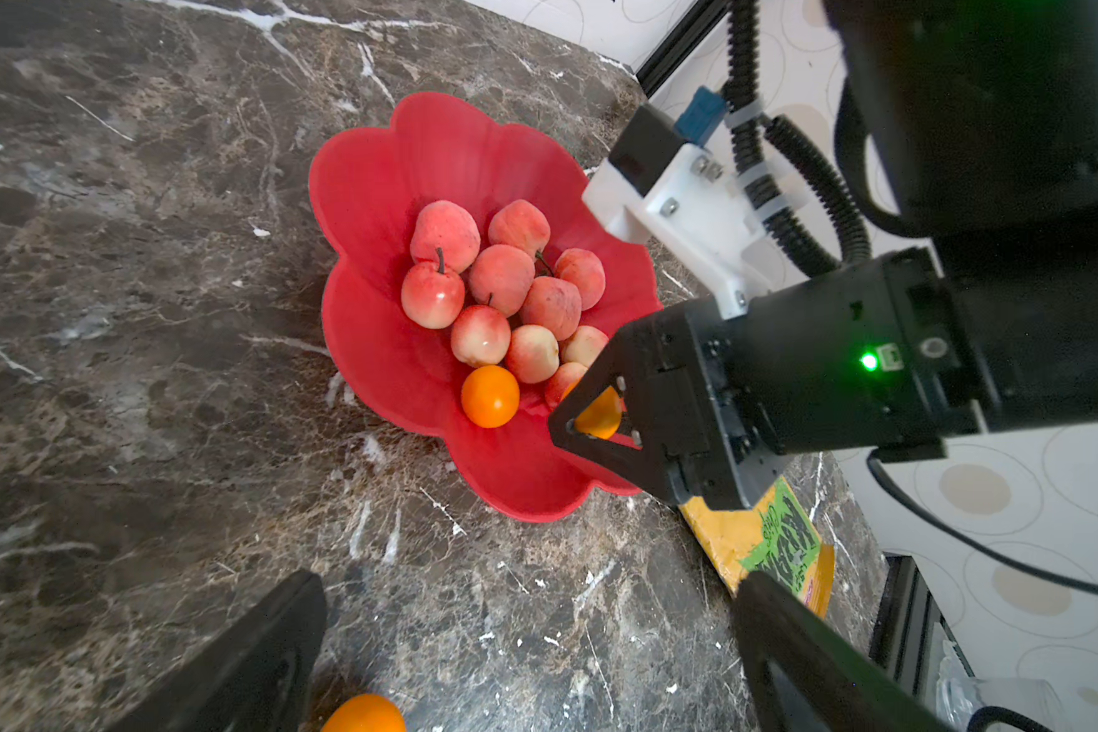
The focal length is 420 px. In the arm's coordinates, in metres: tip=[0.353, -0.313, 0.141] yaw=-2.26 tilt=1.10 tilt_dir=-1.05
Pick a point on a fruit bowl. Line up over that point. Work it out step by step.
Fruit bowl: at (388, 157)
Spot straight below the gripper: (367, 603)
Gap right in the image ≈ -0.039 m (measured parallel to the ground, though from here the point appears right of the landing spot)
Gap up in the image ≈ 0.202 m
Image right, in the arm's axes = (cos(yaw), sin(yaw)) = (cos(-2.26), sin(-2.26)) = (-0.636, -0.772)
Image up, in the arm's axes = (-sin(yaw), cos(yaw)) = (0.772, -0.636)
Move = gap right * image right + gap up * image up = -0.039 * (-0.636, -0.772) + 0.202 * (0.772, -0.636) = (0.181, -0.098) m
New position = tip + move = (0.353, -0.313) + (0.181, -0.098) = (0.534, -0.411) m
Distance to move = sqrt(0.181^2 + (-0.098)^2) = 0.206 m
Already lined up (within 0.02 m)? 0.206 >= 0.02, so no
